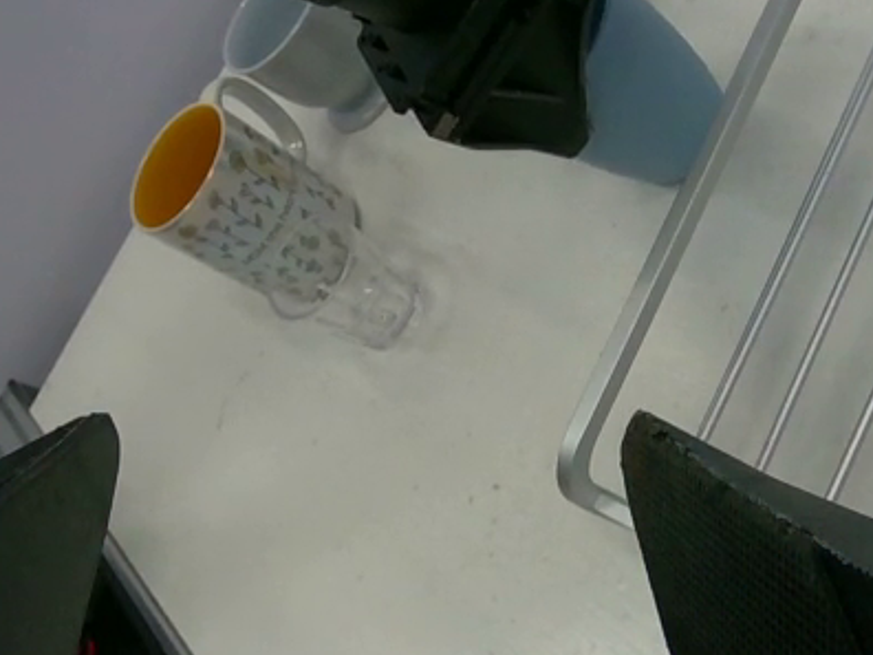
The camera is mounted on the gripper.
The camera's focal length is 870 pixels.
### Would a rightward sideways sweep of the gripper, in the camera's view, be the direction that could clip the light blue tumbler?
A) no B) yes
B

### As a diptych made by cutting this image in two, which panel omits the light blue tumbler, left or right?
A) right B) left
B

